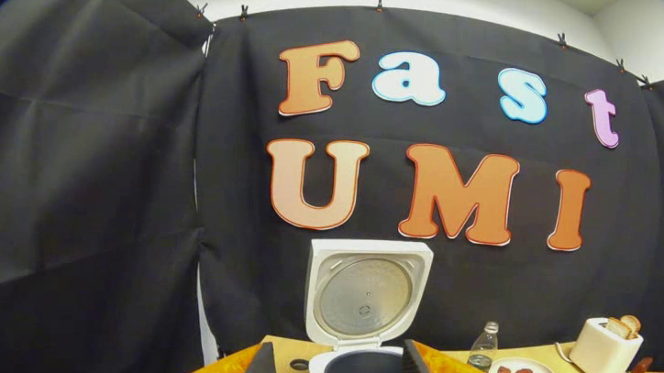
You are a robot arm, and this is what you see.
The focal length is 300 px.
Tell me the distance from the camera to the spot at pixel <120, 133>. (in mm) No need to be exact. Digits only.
610

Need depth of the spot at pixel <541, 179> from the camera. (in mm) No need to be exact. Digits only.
773

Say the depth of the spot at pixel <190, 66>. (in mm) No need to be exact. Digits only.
884

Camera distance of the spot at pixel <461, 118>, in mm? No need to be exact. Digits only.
831

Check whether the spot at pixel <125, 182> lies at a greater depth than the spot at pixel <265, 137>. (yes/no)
No.

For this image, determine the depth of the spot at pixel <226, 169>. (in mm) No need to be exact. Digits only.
944

